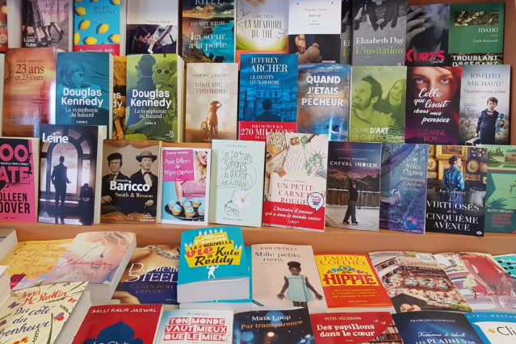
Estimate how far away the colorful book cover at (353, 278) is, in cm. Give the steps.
Opposite edges: (315, 255), (391, 310)
Real span ≈ 21.4 cm
Span in the image = √((391 − 315)² + (310 − 255)²) = 94 px
Focal length ≈ 450 px
Distance from the camera = focal length × real span / span in the image = 450 × 21.4 / 94 = 102.4 cm
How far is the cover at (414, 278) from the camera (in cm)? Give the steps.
Opposite edges: (369, 253), (471, 310)
Real span ≈ 26.1 cm
Span in the image = √((471 − 369)² + (310 − 253)²) = 117 px
Distance from the camera = focal length × real span / span in the image = 450 × 26.1 / 117 = 100.4 cm
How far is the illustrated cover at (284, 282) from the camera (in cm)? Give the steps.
Opposite edges: (252, 285), (322, 286)
Real span ≈ 15.4 cm
Span in the image = √((322 − 252)² + (286 − 285)²) = 70 px
Distance from the camera = focal length × real span / span in the image = 450 × 15.4 / 70 = 99.0 cm
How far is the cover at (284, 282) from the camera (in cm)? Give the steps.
Opposite edges: (252, 278), (320, 278)
Real span ≈ 14.9 cm
Span in the image = 320 − 252 = 68 px
Distance from the camera = focal length × real span / span in the image = 450 × 14.9 / 68 = 98.6 cm
